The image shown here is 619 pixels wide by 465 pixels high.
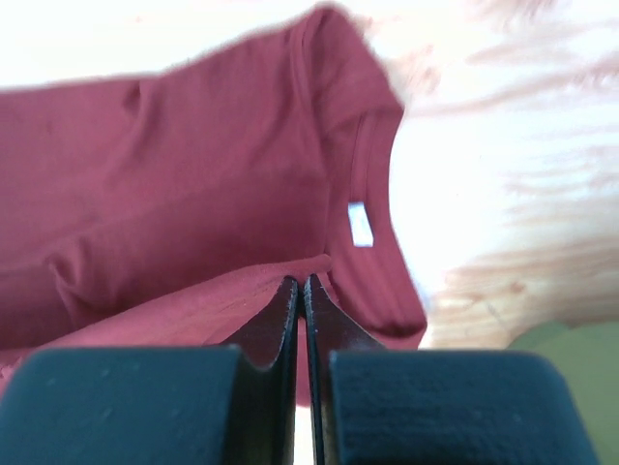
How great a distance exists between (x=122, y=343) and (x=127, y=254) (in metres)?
0.074

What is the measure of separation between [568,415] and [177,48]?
0.275 metres

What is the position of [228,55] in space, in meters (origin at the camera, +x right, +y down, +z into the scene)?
(-0.048, -0.111, 0.236)

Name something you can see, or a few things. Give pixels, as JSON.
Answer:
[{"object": "red cloth", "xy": [193, 300]}]

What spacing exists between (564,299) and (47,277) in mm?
384

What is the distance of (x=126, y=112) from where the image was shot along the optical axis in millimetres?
251

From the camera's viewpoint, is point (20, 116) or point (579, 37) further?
point (20, 116)

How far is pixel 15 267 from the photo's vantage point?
0.287 meters

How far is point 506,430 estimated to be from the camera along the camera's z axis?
3.0 centimetres

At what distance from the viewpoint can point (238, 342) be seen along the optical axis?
0.263 feet

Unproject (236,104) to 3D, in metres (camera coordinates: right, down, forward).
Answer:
(-0.045, -0.082, 0.243)

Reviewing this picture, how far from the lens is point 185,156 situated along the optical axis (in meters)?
0.256

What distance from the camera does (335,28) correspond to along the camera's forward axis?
0.231 metres

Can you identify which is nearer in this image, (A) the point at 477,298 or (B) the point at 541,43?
(B) the point at 541,43

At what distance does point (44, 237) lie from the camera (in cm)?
27.8

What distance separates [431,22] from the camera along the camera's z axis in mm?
231

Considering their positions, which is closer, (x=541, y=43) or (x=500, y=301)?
(x=541, y=43)
